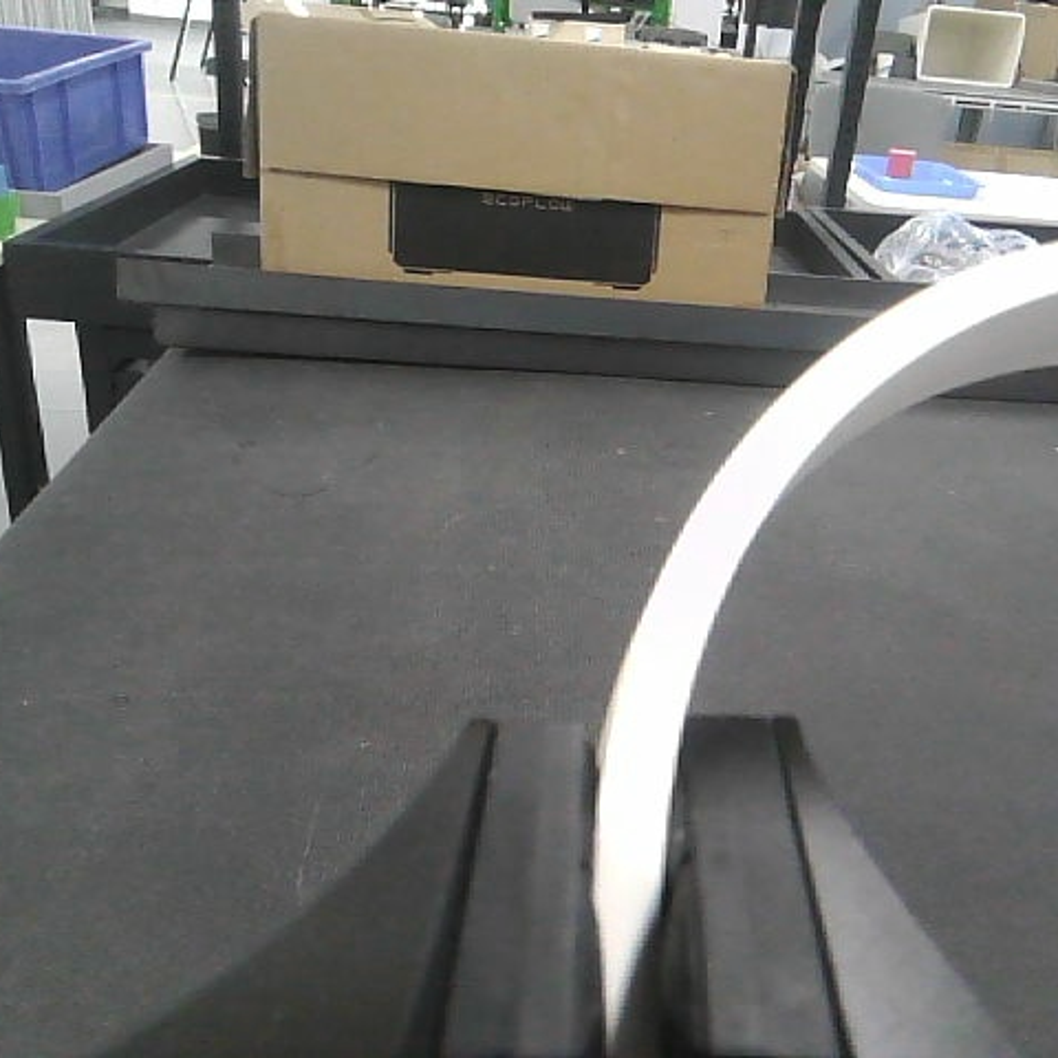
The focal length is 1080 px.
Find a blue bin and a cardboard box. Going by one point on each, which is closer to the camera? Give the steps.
Blue bin: at (31, 100), depth ≈ 144.7 cm
Cardboard box: at (457, 159), depth ≈ 96.1 cm
Comparison: 96.1 < 144.7
Closer to the camera: cardboard box
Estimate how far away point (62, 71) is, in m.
1.51
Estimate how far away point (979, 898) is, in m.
0.49
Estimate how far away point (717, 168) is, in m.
0.98
